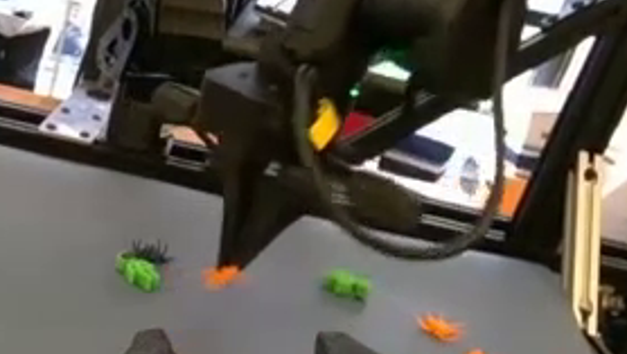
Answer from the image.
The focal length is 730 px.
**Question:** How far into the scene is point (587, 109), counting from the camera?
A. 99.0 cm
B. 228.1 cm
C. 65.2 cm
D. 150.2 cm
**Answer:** C. 65.2 cm

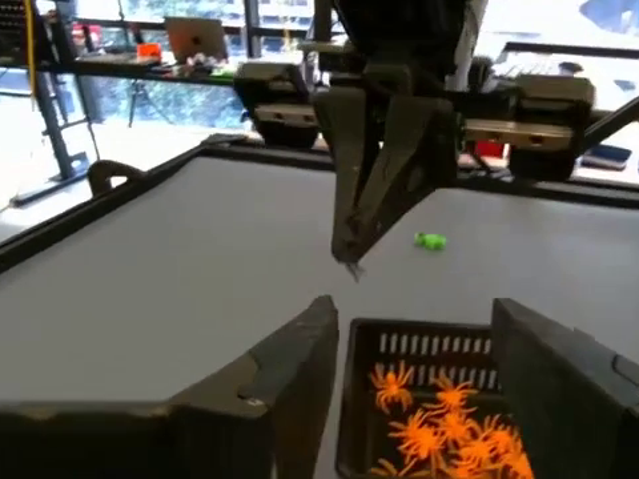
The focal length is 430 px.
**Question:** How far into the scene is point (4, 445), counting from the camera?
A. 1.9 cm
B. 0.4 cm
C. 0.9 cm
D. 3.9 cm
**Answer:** D. 3.9 cm

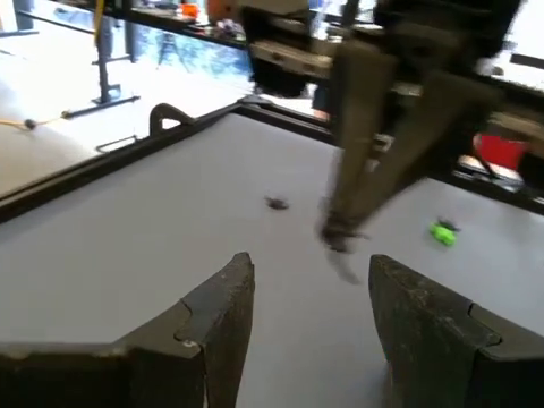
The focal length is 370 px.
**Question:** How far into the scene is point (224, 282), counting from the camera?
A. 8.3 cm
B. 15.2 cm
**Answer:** A. 8.3 cm

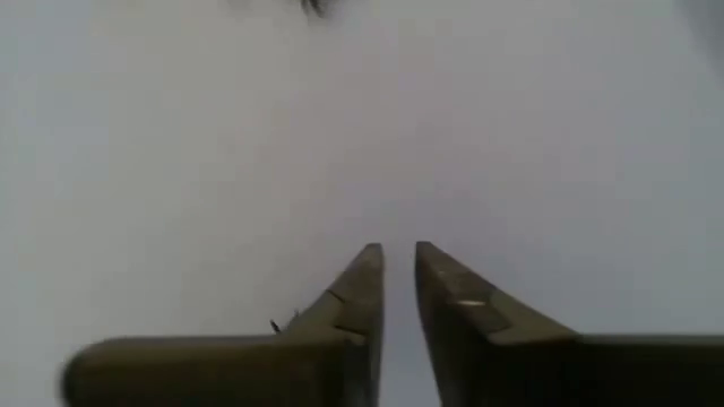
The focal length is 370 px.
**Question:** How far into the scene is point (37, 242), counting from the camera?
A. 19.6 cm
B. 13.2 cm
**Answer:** B. 13.2 cm

